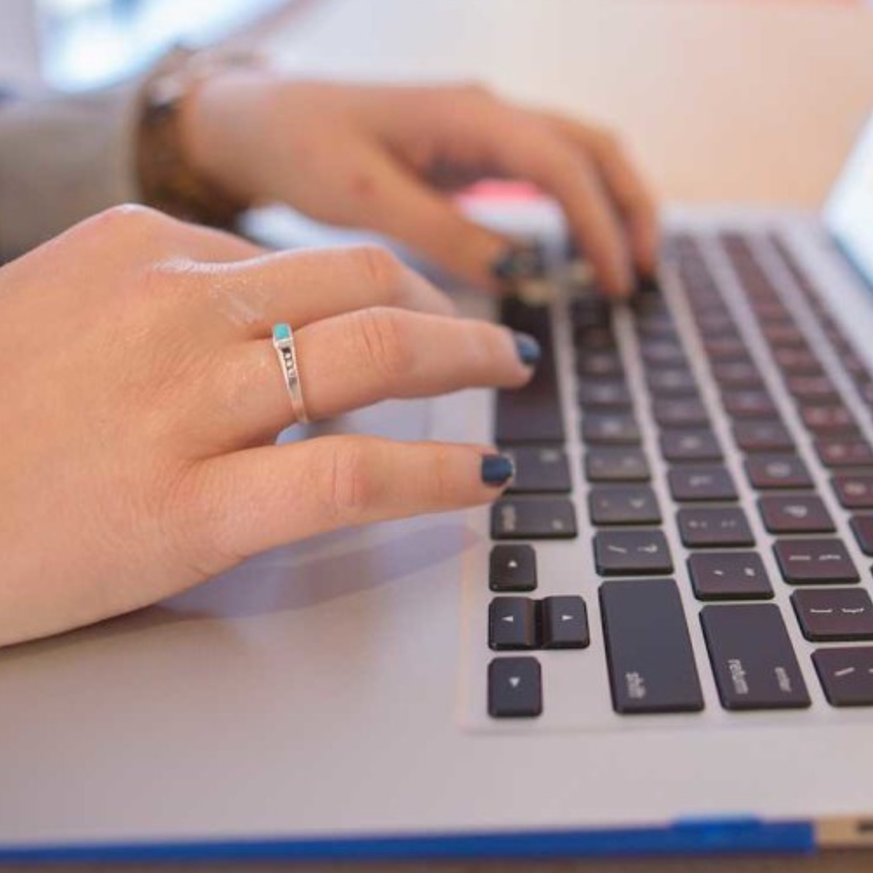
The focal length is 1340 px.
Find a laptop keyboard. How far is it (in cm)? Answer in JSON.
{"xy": [722, 486], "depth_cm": 32.3}
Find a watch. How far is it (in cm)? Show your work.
Location: (169, 145)
Endpoints: (181, 218), (183, 47)
Span in pixels = √((183 - 181)² + (218 - 47)²) = 171 px
Physical span ≈ 5.9 cm
Depth = focal length · physical span / span in pixels = 1340 · 5.9 / 171 = 46.2 cm
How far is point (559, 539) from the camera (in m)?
0.296
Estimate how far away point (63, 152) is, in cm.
46.1
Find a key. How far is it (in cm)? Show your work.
Location: (647, 647)
Endpoints: (632, 579), (666, 712)
Span in pixels = √((666 - 632)² + (712 - 579)²) = 137 px
Physical span ≈ 2.7 cm
Depth = focal length · physical span / span in pixels = 1340 · 2.7 / 137 = 26.4 cm
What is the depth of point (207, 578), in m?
0.268
